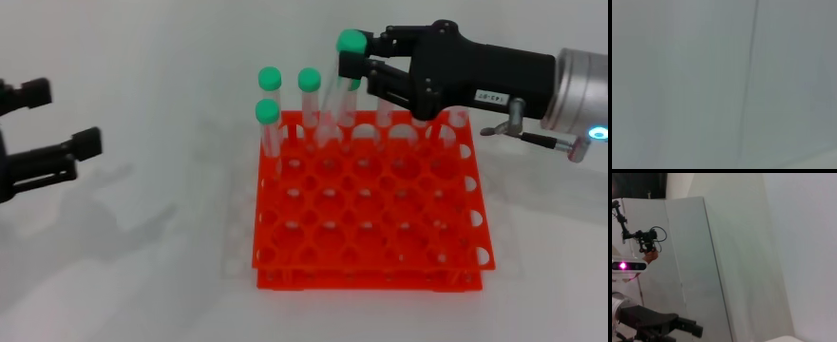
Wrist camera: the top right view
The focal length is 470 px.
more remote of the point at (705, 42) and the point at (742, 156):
point at (742, 156)
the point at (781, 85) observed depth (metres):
0.809
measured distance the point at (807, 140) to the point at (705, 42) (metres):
0.368
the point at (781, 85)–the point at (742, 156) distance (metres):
0.138
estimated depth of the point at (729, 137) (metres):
0.741
